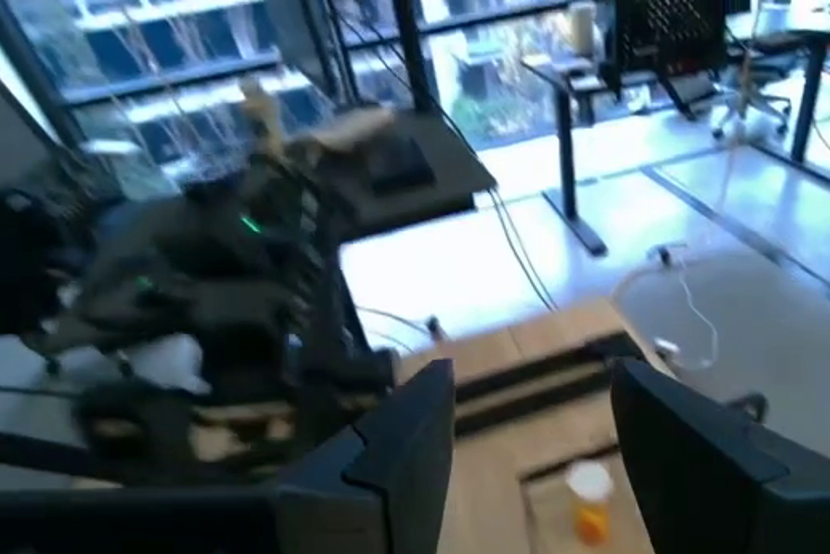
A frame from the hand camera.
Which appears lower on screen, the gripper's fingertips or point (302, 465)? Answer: Point (302, 465).
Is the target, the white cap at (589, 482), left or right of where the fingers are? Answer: Right.
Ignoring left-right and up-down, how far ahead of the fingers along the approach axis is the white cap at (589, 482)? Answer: About 17.2 cm.
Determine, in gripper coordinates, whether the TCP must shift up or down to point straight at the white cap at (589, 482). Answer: Down.
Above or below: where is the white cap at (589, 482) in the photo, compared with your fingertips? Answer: Below.
